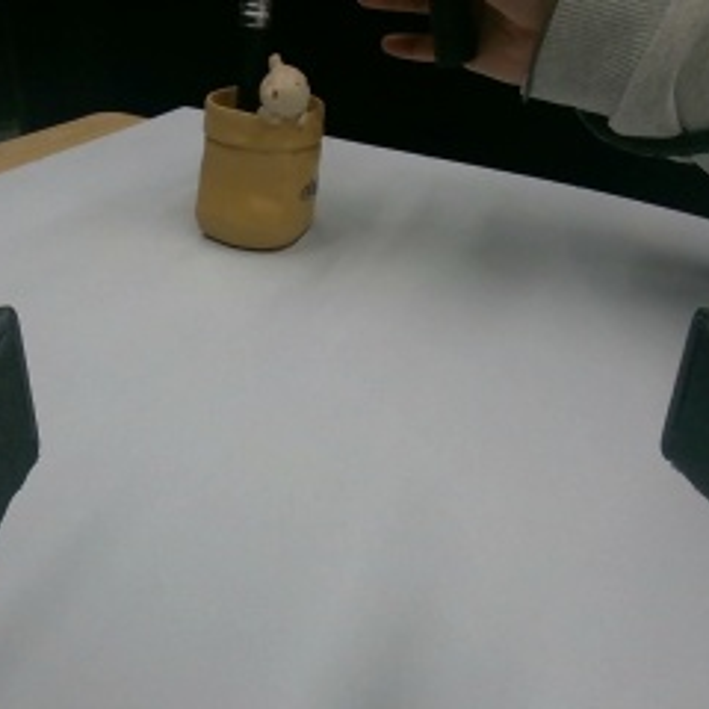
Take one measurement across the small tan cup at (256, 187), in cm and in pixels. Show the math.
Physical span ≈ 7.2 cm
Edges: (250, 246), (264, 120)
Span in pixels = sqrt((264 - 250)^2 + (246 - 120)^2) = 127 px
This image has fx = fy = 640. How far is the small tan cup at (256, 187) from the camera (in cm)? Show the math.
Depth = focal length * physical span / span in pixels = 640 * 7.2 / 127 = 36.3 cm
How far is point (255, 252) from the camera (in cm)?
39.0
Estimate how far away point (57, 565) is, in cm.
19.7
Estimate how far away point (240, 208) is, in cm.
37.2
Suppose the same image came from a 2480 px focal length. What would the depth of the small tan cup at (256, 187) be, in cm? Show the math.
Depth = focal length * physical span / span in pixels = 2480 * 7.2 / 127 = 140.6 cm
